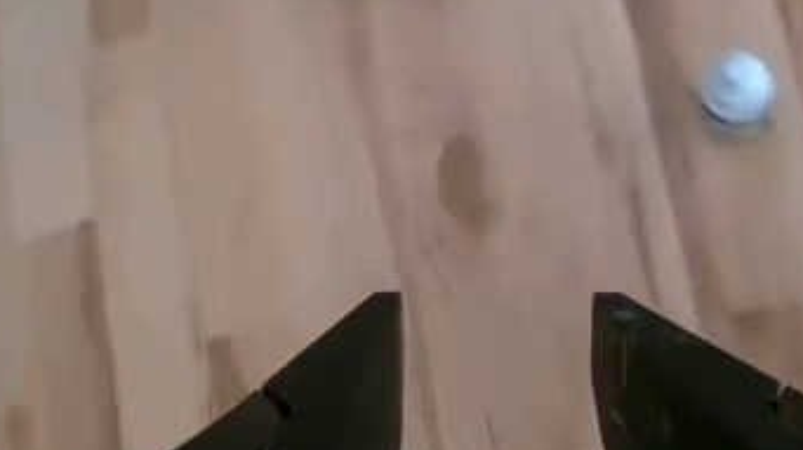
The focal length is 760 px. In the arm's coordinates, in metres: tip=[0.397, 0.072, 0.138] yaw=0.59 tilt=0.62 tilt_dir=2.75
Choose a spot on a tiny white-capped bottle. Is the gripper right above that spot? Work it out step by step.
Tiny white-capped bottle: pixel (740, 81)
Going straight down, the gripper lands at: (631, 314)
Gap right in the picture ≈ 0.035 m
Gap up in the picture ≈ 0.059 m
Picture right, in the arm's axes = (cos(yaw), sin(yaw)) = (cos(0.59), sin(0.59)) = (0.831, 0.556)
Picture up, in the arm's axes = (-sin(yaw), cos(yaw)) = (-0.556, 0.831)
Move = gap right × picture right + gap up × picture up = 0.035 × (0.831, 0.556) + 0.059 × (-0.556, 0.831) = (-0.004, 0.068) m
Goal = tip + move = (0.397, 0.072) + (-0.004, 0.068) = (0.393, 0.140) m
Distance to move = √((-0.004)² + 0.068²) = 0.068 m
Lined up (within 0.02 m)? 0.068 ≥ 0.02, so no
